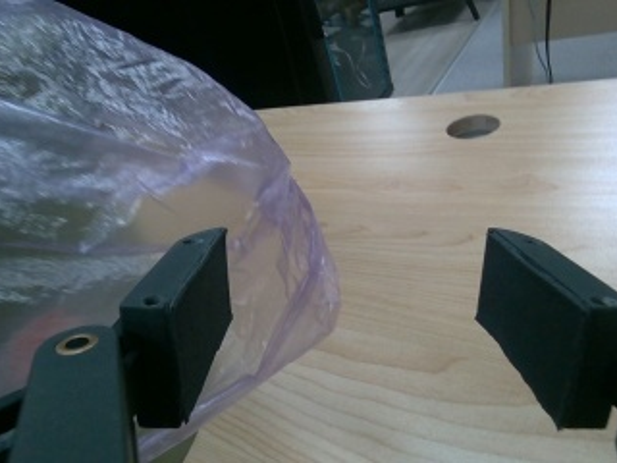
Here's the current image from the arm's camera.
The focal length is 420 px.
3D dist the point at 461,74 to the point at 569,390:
2313 millimetres
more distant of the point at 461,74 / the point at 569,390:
the point at 461,74
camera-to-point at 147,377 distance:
70 millimetres
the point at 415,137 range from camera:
419 millimetres
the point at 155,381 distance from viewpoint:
70 millimetres
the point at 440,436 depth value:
190 millimetres
